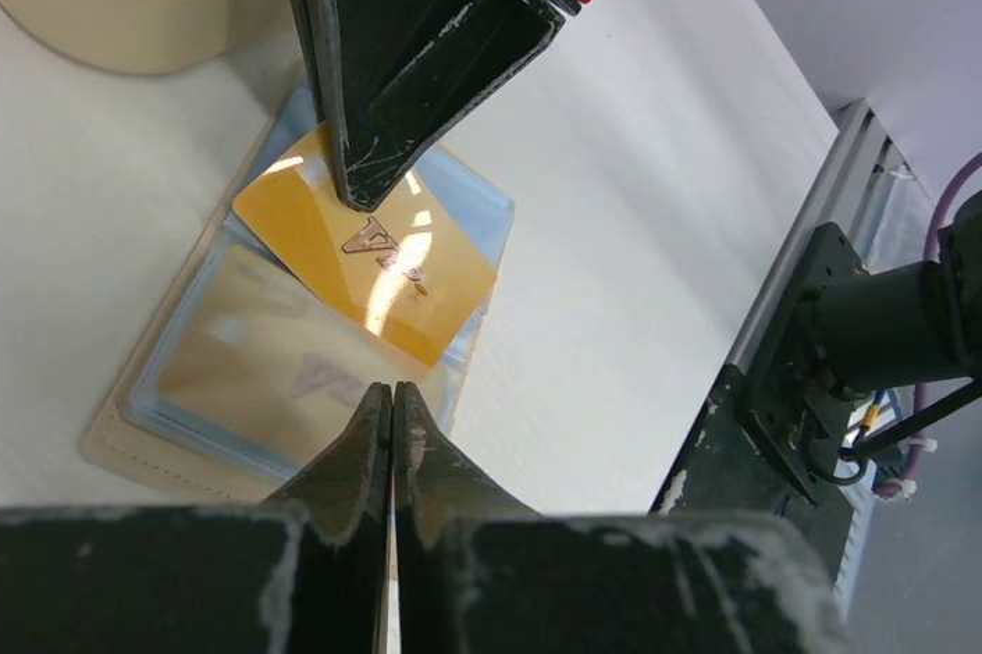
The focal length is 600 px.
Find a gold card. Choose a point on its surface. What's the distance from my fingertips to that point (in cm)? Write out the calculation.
Where the fingertips would meet: at (393, 397), depth ~ 14.9 cm
Gold card: at (390, 263), depth ~ 20.0 cm
Forward = object depth - fingertip depth = 20.0 - 14.9 = 5.1 cm
Right of the fingertips ~ -0.2 cm
Down from the fingertips ~ -3.8 cm
Total distance = sqrt(forward**2 + right**2 + down**2) = sqrt(5.1**2 + (-0.2)**2 + (-3.8)**2) = 6.4 cm
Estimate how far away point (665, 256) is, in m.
0.31
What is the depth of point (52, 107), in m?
0.17
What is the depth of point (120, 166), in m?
0.18
